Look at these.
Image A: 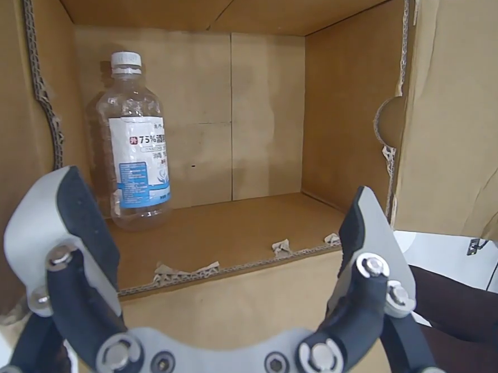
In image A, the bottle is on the left.
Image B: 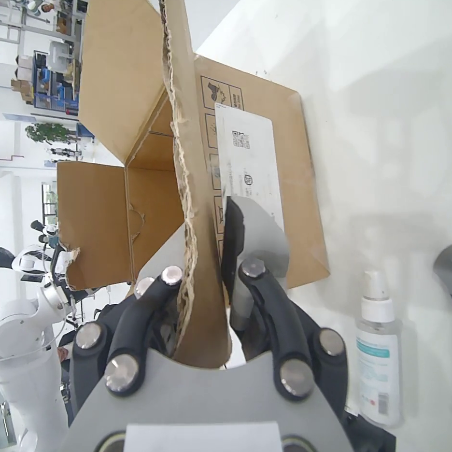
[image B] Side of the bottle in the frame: right.
